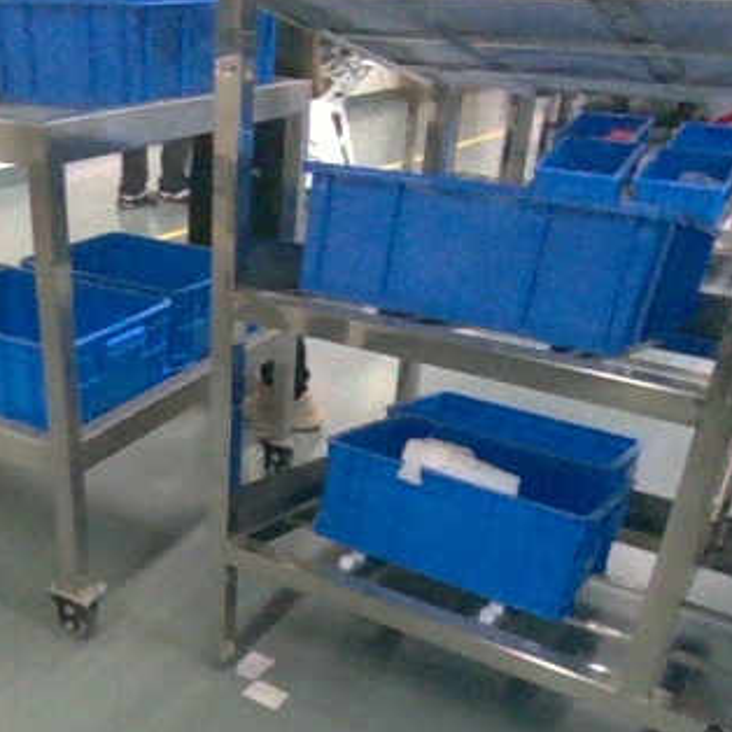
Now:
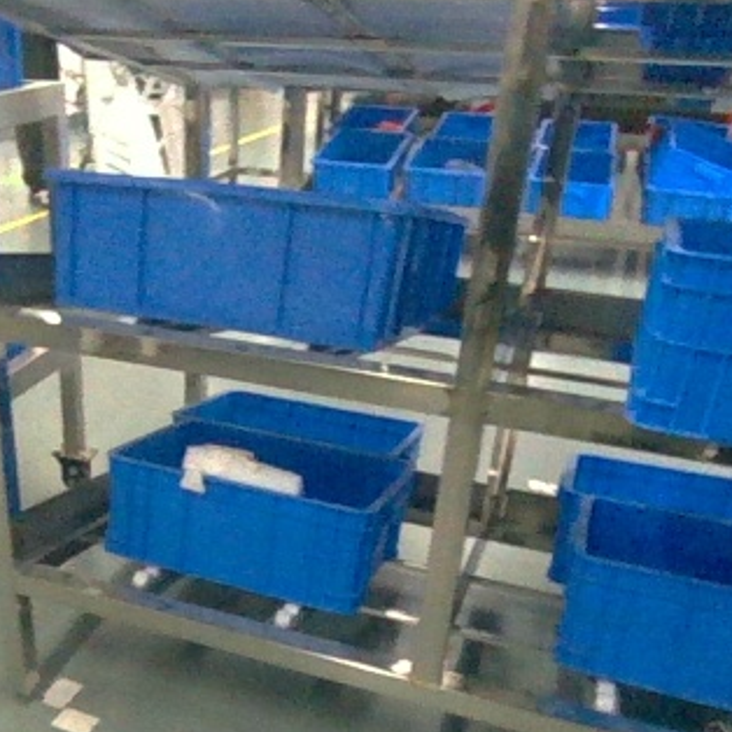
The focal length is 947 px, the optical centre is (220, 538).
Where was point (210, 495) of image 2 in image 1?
[427, 488]
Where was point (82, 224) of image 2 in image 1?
[334, 215]
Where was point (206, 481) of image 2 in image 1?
[423, 473]
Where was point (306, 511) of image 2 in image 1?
[523, 513]
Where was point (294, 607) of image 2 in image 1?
[500, 606]
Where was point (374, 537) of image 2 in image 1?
[588, 547]
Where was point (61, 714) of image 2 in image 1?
[252, 685]
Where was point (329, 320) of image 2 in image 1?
[575, 322]
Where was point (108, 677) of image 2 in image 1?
[301, 654]
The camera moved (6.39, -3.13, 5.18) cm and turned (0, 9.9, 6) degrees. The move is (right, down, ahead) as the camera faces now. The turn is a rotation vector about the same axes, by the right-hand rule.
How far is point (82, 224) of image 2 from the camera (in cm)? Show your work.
Same point in image 1: (334, 215)
Lens distortion: small
Without the rotation = (334, 215) rotated by (0, -9.9, -6) degrees = (136, 214)
Shift in x = 136 - 82 = 54 px
Pixels from centre = 136 - 220 = -84 px
Depth = (focal length * move right - pixels from centre * move ahead) / shift = (947 * 6.39 - (-84) * 5.18) / 54 = (6051.33 - (-435.12)) / 54 = 6486.45 / 54 = 120.1 cm
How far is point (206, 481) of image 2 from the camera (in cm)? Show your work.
Same point in image 1: (423, 473)
Lens distortion: small
Without the rotation = (423, 473) rotated by (0, -9.9, -6) degrees = (249, 462)
Shift in x = 249 - 206 = 43 px
Pixels from centre = 249 - 220 = 29 px
Depth = (focal length * move right - pixels from centre * move ahead) / shift = (947 * 6.39 - 29 * 5.18) / 43 = (6051.33 - 150.22) / 43 = 5901.11 / 43 = 137.2 cm
